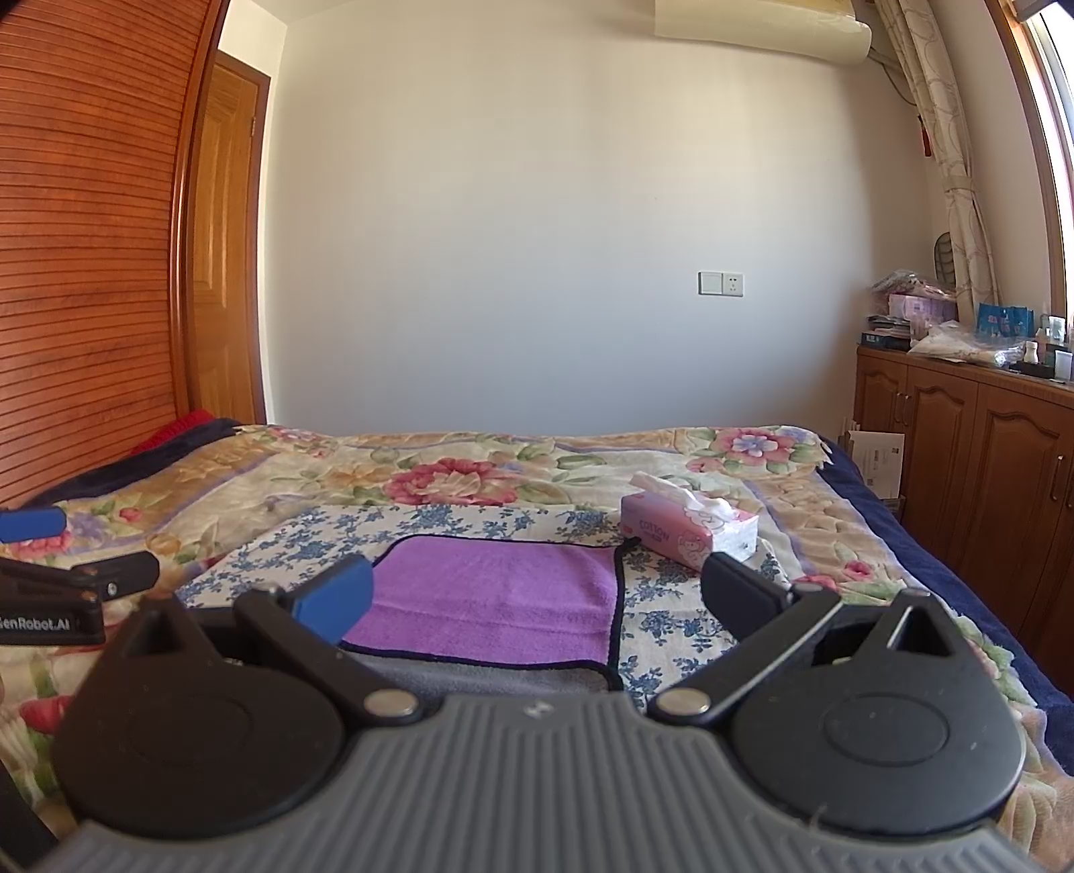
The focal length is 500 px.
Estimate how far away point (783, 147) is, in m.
1.500
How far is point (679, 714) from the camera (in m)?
0.053
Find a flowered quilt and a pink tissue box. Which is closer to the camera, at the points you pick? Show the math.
Flowered quilt: at (288, 486), depth ≈ 86.8 cm
Pink tissue box: at (680, 534), depth ≈ 53.5 cm
Depths: 53.5 < 86.8
Answer: pink tissue box
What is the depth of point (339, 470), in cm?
97.1
